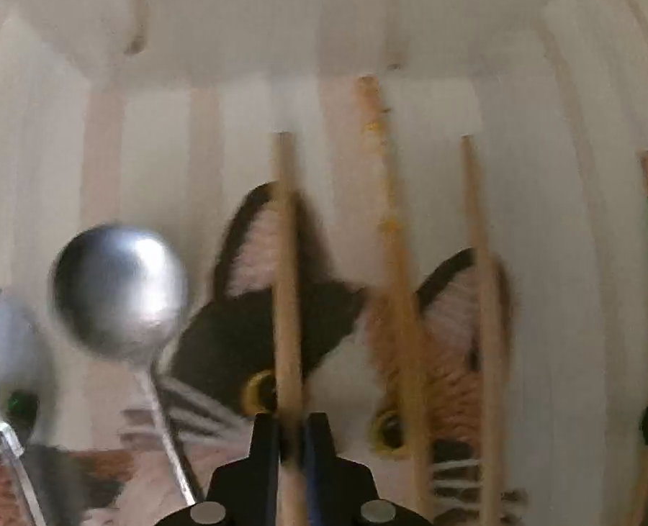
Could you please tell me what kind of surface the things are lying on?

A pale striped surface with a cat picture.

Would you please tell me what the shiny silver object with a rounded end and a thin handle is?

It is a metal spoon.

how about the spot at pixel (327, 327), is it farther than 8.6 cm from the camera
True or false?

true

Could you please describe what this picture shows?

A black gripper is positioned at a wooden chopstick, with more chopsticks and metal spoons lying nearby over a striped background printed with a cat's face.

